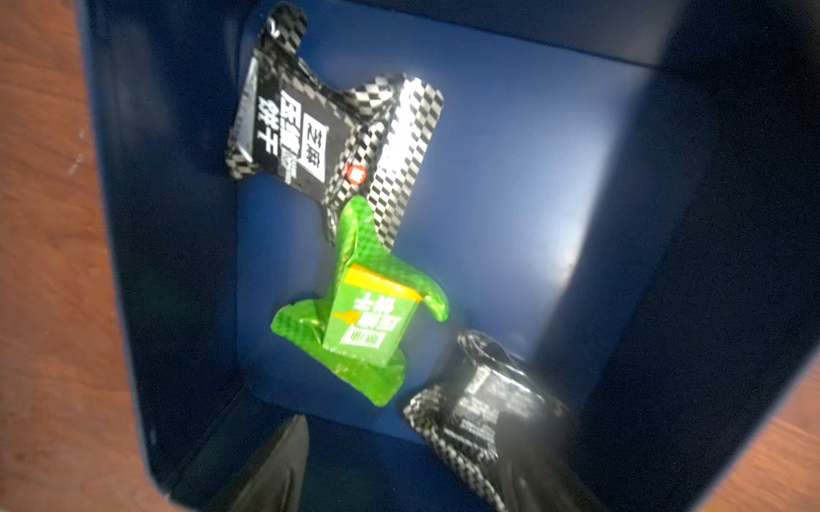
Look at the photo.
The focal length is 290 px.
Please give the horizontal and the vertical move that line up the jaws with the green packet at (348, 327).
Left by 2.4 cm, then up by 0.8 cm.
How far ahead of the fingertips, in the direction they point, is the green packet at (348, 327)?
Around 3.5 cm.
